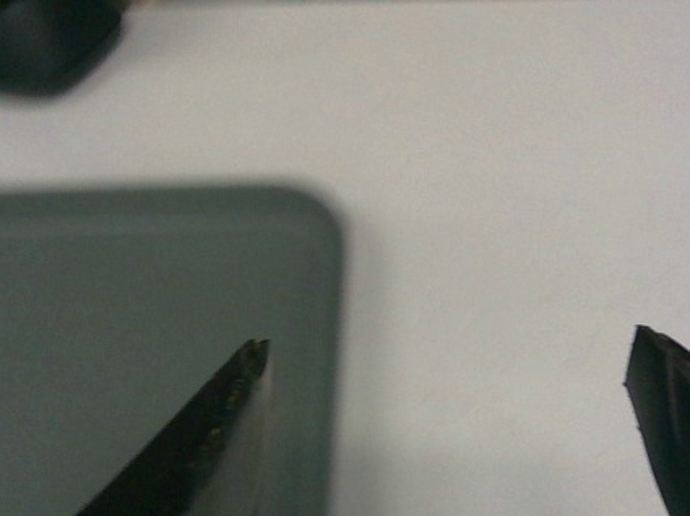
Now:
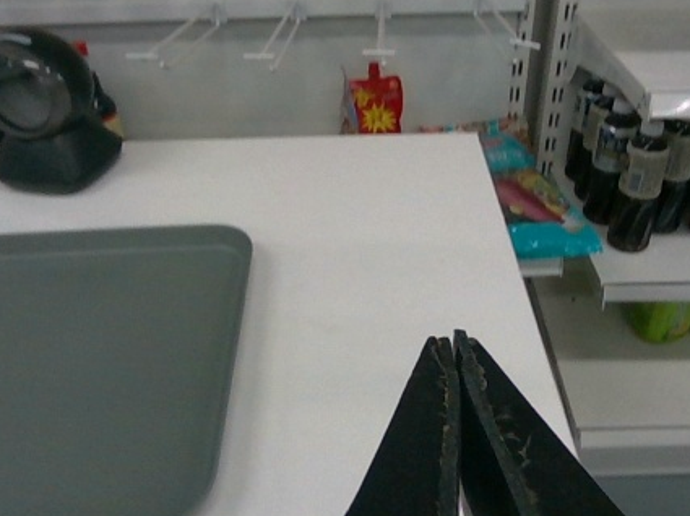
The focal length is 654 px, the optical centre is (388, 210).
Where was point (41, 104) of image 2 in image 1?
out of view
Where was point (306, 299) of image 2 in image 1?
[450, 345]
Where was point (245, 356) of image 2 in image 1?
[344, 488]
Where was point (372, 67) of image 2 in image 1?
out of view
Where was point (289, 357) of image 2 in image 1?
[432, 499]
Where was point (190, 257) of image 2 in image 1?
[234, 240]
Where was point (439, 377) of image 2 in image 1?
on the gripper
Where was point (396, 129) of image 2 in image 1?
out of view
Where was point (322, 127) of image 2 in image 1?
out of view
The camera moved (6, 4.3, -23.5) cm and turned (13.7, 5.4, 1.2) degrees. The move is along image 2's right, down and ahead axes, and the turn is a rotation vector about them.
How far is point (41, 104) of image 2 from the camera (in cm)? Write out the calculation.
Match in image 1: out of view, so can't triangulate
Depth ≈ 54.9 cm
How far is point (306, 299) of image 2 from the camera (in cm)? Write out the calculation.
Match in image 1: (450, 345)
Lens distortion: small
Without the rotation = (450, 345) rotated by (-13.7, -5.4, -1.2) degrees = (395, 518)
Disparity in y = 518 - 299 = 219 px
Pixels from centre = 518 - 210 = 308 px
Depth = (focal length × move down - pixels from centre × move ahead) / disparity = (654 × 4.3 - 308 × (-23.5)) / 219 = (2812.2 - (-7238)) / 219 = 10050.2 / 219 = 45.9 cm
